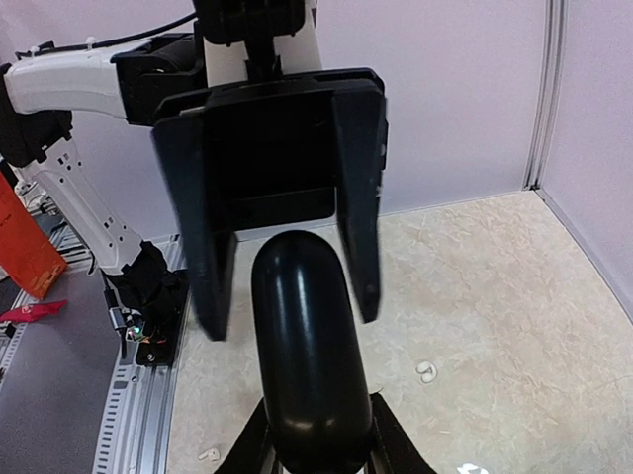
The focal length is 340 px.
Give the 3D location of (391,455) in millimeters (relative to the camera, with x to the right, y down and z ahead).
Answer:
(16, 47, 61)

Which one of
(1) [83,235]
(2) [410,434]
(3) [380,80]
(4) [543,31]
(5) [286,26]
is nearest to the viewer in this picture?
(5) [286,26]

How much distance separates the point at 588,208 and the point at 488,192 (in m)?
0.237

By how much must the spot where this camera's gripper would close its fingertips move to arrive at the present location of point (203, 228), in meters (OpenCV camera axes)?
(-0.036, -0.055, 0.005)

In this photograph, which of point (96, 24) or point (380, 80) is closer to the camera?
point (380, 80)

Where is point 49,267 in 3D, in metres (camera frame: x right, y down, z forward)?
(-0.647, 0.076, 0.633)

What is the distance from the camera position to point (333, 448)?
58mm

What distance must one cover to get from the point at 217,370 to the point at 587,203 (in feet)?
2.283

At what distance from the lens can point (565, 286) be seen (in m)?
0.434

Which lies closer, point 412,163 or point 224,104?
point 224,104

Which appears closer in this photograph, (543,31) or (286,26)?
(286,26)

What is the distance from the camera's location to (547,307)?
16.46 inches

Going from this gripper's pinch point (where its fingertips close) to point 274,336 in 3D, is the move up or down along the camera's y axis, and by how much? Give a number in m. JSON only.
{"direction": "up", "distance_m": 0.031}

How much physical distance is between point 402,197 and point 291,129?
22.57 inches

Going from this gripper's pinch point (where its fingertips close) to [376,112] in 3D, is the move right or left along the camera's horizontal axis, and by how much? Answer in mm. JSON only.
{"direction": "right", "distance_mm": 19}

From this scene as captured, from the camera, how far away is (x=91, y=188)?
375 mm

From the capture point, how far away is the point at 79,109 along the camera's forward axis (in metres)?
0.228

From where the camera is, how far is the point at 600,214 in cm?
45.2

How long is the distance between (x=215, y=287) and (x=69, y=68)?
256 mm

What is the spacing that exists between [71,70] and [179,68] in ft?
0.388

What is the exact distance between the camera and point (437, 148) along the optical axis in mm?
602

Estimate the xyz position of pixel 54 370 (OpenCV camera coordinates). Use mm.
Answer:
(-495, 255, 465)

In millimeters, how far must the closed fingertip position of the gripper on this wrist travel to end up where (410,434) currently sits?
323

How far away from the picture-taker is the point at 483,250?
52.5cm

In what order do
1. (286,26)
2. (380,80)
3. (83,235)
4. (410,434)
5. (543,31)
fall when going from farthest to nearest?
(543,31)
(83,235)
(410,434)
(380,80)
(286,26)

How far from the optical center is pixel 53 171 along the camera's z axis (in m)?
0.314

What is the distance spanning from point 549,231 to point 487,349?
0.286 metres
